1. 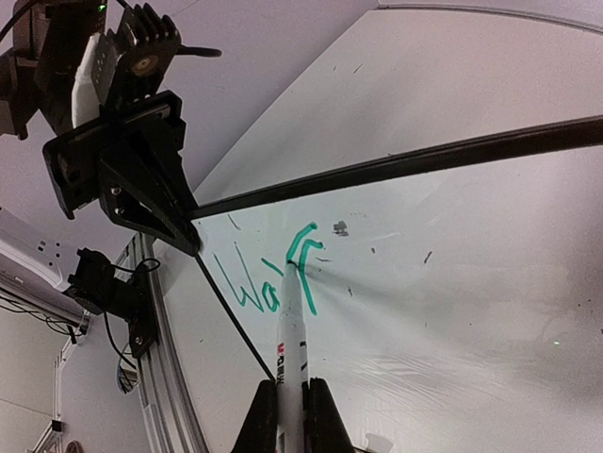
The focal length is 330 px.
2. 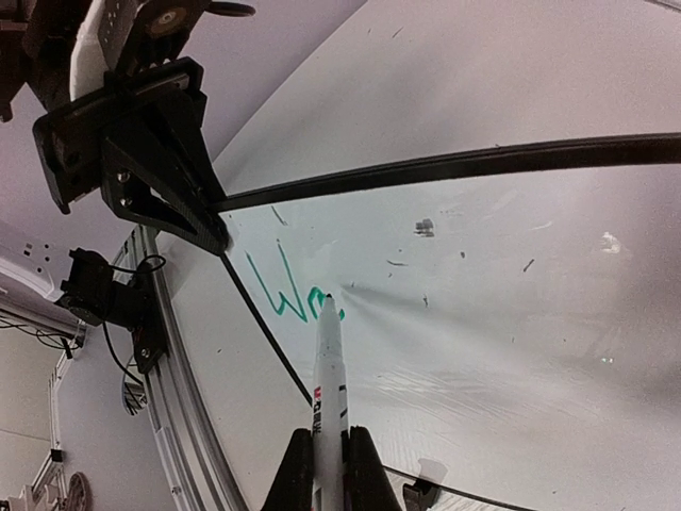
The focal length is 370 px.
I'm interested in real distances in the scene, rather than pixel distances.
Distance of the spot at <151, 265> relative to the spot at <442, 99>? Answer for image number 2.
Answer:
Straight line: 19.9 inches.
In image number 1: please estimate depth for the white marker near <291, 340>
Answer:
Its depth is about 4.0 inches.
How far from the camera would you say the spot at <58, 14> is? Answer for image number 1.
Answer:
It's about 5.4 inches away.
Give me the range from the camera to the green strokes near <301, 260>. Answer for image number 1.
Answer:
5.2 inches or so.
